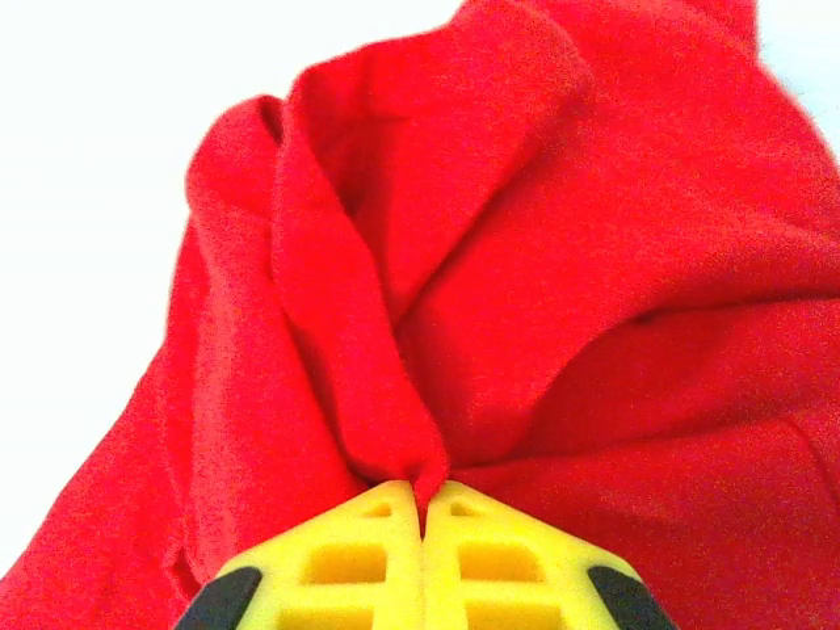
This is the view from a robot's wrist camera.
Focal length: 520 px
<question>Can you tell me the distance from the gripper's fingers to the cloth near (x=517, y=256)? Answer in inches. Answer in JSON.</question>
<answer>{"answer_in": 2.4}</answer>
